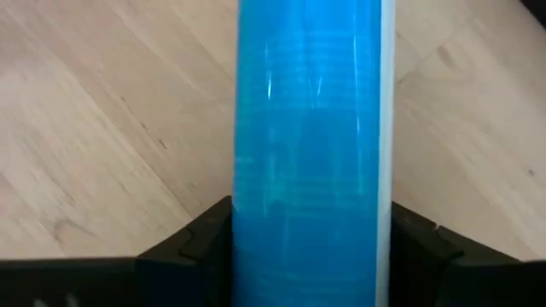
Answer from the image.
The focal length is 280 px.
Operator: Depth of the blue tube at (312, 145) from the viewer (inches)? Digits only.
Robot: 2.7
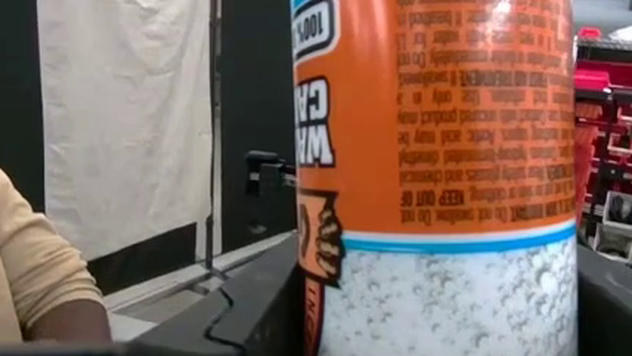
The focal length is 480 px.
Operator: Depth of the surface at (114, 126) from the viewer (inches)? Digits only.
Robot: 81.1
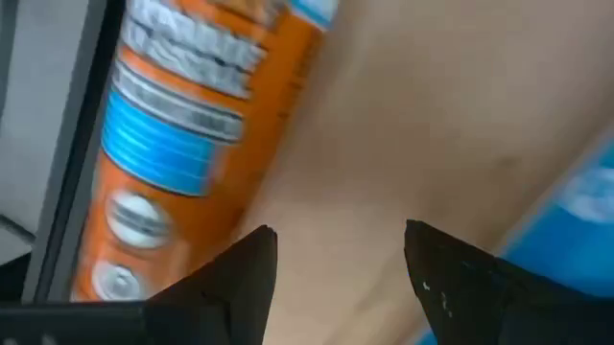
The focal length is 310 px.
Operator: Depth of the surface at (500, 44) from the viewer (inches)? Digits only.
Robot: 3.6
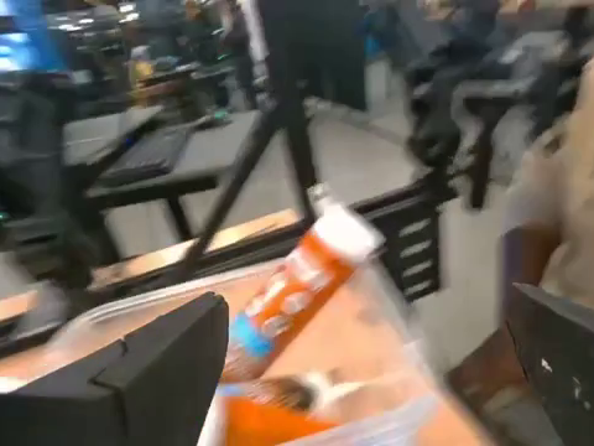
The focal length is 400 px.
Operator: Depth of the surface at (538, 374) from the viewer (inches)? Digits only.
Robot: 3.4
